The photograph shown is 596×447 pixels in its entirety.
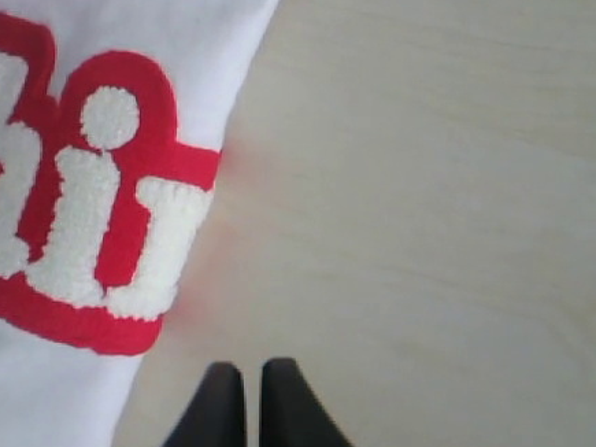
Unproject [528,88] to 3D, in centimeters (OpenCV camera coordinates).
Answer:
(5.9, -3.5, 18.0)

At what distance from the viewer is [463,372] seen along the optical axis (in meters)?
0.188

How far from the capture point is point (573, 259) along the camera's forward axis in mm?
177

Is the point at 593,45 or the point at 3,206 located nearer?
the point at 593,45

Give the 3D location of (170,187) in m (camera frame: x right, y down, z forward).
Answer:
(-0.039, -0.011, 0.205)

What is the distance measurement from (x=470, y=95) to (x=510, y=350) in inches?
2.70

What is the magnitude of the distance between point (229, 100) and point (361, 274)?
67mm

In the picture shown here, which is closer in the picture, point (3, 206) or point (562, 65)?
point (562, 65)

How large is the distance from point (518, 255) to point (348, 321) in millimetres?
51

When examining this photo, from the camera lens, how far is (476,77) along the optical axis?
0.186m

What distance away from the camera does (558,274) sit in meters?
0.178

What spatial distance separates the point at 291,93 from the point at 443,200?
0.186 feet

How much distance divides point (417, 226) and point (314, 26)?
0.067 m

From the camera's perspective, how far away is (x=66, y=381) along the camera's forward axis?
0.227 meters

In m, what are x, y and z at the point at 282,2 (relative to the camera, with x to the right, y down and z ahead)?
(-0.005, -0.068, 0.208)

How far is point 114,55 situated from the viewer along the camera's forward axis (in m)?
0.210

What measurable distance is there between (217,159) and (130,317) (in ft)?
0.188

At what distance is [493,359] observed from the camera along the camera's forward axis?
0.607 feet

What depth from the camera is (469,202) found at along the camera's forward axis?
0.613 feet

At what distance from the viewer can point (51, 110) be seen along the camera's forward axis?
0.713 ft
